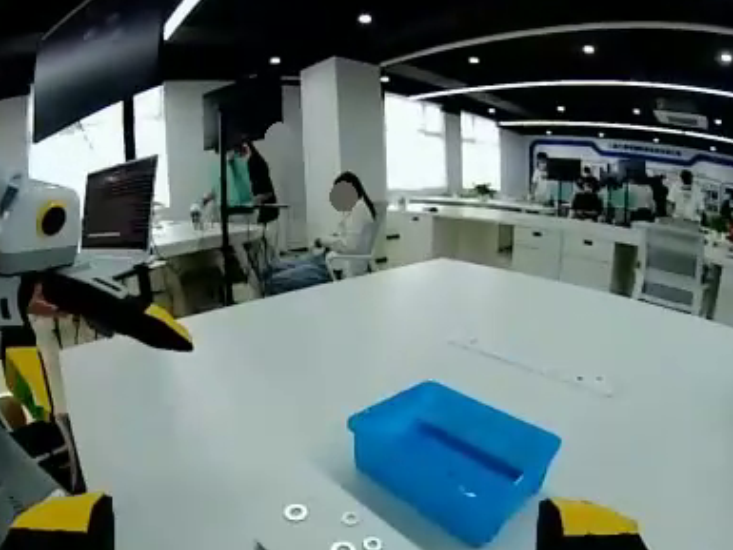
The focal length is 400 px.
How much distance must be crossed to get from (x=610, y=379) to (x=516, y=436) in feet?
0.924

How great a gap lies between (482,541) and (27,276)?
397mm

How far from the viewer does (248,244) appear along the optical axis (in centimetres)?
243.6

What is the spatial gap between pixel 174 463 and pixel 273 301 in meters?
0.581

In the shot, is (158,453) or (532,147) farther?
(532,147)

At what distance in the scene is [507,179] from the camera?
600.6 cm

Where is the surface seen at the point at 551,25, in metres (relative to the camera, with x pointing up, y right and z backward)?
(2.474, 1.834, -3.070)

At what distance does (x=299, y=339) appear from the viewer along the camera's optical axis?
2.224 feet

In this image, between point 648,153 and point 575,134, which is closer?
point 648,153

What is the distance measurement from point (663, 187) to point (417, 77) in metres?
3.598

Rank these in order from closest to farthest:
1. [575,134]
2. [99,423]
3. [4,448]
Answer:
[4,448] < [99,423] < [575,134]

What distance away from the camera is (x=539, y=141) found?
19.587 ft

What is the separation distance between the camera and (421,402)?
0.422 metres

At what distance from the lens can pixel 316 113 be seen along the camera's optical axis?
14.129ft

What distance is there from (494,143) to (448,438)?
255.29 inches

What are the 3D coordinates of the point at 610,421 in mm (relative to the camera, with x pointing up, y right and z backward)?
(-170, 309, -410)

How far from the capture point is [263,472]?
13.52 inches

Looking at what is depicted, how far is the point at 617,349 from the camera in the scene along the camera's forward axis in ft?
2.038

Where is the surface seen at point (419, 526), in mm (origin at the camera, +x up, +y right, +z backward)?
(-203, 48, -280)

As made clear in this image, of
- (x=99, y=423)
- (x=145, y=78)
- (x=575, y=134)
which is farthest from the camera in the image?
(x=575, y=134)

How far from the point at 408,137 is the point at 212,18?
10.683 feet

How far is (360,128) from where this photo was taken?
4358 millimetres

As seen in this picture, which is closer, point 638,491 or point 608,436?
point 638,491
